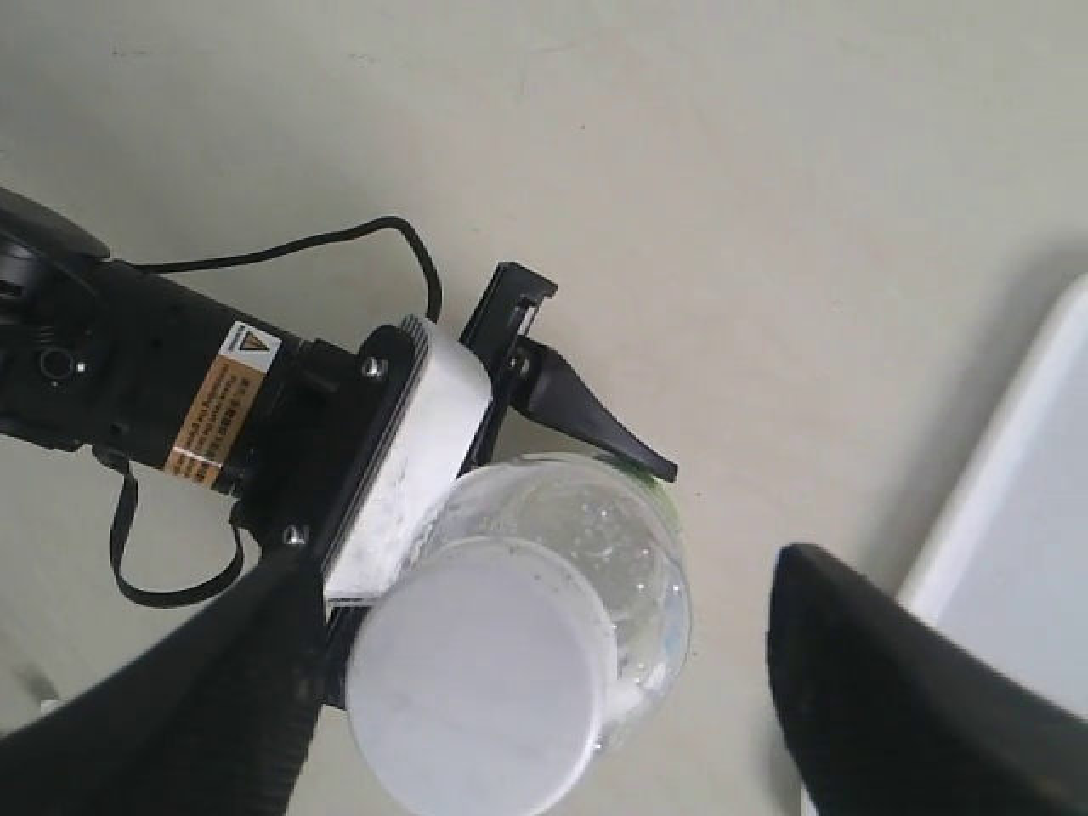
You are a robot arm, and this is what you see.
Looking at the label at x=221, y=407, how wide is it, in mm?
approximately 16 mm
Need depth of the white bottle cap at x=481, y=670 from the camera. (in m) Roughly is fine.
approximately 0.13 m
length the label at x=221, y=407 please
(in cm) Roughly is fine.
approximately 5 cm
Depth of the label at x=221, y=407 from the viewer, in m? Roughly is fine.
approximately 0.26 m
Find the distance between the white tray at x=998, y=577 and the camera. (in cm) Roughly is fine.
approximately 33 cm
